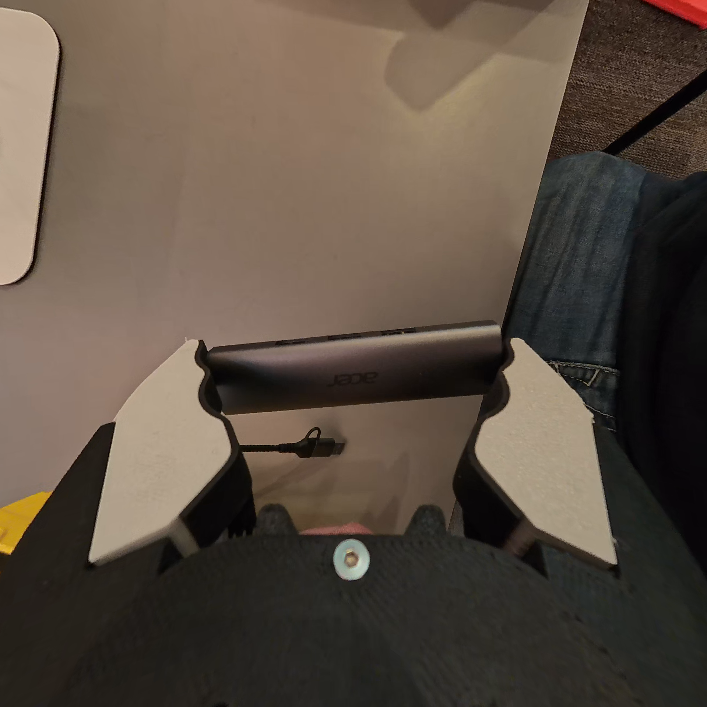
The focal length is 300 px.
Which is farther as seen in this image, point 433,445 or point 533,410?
point 433,445

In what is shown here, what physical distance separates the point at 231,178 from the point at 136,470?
0.257 metres

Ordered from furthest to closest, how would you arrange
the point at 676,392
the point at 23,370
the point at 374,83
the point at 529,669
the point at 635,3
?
the point at 635,3 > the point at 23,370 > the point at 374,83 > the point at 676,392 > the point at 529,669

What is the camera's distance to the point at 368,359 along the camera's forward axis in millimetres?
109

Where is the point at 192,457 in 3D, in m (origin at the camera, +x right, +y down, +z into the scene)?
(-0.038, 0.025, 0.070)

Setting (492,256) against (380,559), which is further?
(492,256)

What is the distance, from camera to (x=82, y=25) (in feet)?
0.815

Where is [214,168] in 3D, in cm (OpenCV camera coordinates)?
(-11.7, -15.6, 25.0)

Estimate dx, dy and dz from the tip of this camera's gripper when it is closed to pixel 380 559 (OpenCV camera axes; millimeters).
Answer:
(4, 44, -94)

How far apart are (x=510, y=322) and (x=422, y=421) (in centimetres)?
13.3

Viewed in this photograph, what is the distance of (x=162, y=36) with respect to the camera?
24.6 centimetres

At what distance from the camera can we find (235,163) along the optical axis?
24.9cm

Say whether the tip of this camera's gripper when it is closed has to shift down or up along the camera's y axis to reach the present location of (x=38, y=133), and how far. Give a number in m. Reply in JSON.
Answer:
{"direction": "up", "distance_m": 0.176}

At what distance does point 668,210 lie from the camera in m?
0.236

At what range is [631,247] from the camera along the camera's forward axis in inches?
10.01

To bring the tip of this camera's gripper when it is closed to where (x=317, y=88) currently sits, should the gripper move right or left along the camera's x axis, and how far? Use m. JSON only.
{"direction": "left", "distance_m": 0.030}

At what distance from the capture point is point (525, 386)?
91mm

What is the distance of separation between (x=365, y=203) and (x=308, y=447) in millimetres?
210

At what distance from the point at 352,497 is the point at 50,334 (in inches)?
11.88

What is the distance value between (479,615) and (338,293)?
8.96 inches

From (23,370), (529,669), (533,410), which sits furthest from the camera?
(23,370)

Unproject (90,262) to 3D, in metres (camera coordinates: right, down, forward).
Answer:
(-0.228, -0.079, 0.257)

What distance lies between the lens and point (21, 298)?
0.857 ft

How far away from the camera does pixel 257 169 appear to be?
0.814 ft

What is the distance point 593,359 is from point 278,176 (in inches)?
11.83

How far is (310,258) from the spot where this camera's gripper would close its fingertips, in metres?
0.133

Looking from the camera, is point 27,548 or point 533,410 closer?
point 27,548
